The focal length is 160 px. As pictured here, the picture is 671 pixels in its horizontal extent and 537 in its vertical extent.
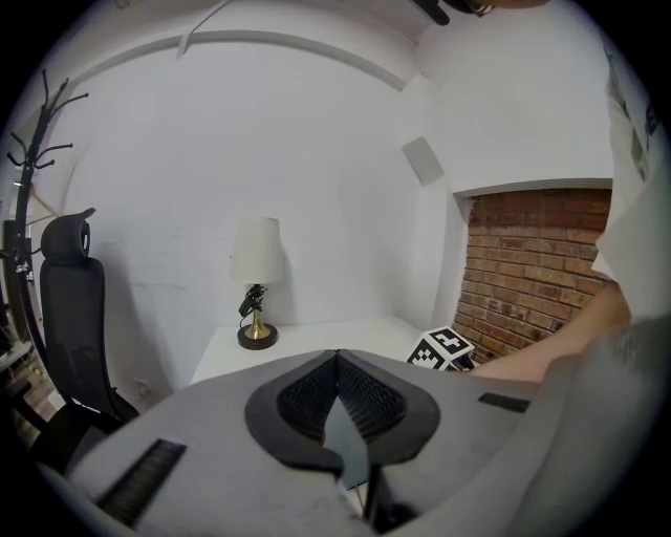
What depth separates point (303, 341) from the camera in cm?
50.6

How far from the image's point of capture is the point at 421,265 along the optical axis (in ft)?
2.586

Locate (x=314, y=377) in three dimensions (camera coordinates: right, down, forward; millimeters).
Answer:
(-12, 58, 73)

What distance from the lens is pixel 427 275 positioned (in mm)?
756

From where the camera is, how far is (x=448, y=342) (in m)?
0.199

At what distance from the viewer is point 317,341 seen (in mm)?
516

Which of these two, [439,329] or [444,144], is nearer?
[439,329]

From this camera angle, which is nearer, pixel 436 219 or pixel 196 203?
pixel 196 203

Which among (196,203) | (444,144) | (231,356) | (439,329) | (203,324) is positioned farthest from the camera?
(444,144)

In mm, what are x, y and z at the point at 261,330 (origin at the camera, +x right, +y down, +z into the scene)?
(-244, 206, 466)

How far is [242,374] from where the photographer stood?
59 millimetres

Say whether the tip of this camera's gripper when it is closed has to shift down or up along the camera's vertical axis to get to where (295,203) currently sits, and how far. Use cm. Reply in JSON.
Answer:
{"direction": "up", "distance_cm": 29.0}

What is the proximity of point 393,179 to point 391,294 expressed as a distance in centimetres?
57.8

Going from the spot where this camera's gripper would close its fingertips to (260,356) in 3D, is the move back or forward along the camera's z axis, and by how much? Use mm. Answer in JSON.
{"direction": "forward", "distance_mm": 288}

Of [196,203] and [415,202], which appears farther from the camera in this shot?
[415,202]

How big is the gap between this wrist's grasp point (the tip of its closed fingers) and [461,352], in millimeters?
198

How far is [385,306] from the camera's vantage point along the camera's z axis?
774 millimetres

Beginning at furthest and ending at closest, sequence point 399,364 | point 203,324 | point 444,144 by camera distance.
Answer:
point 444,144 > point 203,324 > point 399,364

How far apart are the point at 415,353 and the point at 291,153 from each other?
71.6 centimetres

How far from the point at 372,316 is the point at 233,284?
2.049 ft

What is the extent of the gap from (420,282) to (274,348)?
29.73 inches

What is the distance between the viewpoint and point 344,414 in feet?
0.801

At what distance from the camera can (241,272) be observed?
14.87 inches

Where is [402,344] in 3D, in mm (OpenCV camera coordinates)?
(242, 285, 529)

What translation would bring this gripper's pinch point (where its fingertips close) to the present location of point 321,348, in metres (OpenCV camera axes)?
(-0.057, 0.208, 0.366)

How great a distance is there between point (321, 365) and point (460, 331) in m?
1.001

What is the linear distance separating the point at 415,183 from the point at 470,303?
0.726 meters
